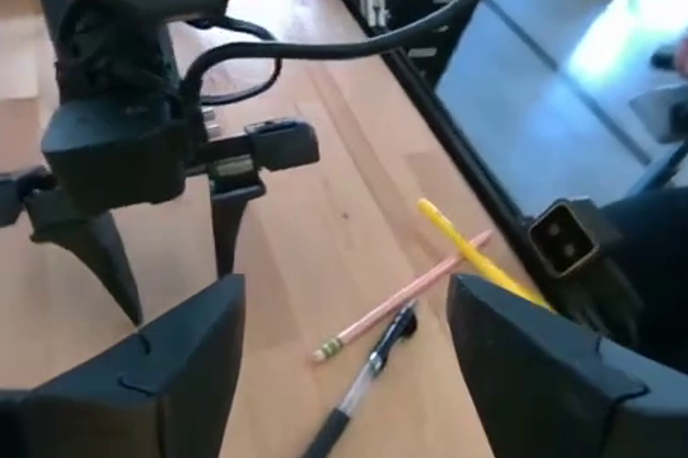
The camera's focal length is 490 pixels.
The separation between the fingertips and the pencil near 374,318 measures 23.1 centimetres.
The left-right offset of the pen near 357,392 with respect to the end effector is 3.2 centimetres right.
Relative to the end effector, the highlighter near 461,244 falls on the right.
To aim directly at the pen near 357,392, the end effector must shift, in its own camera frame, down.
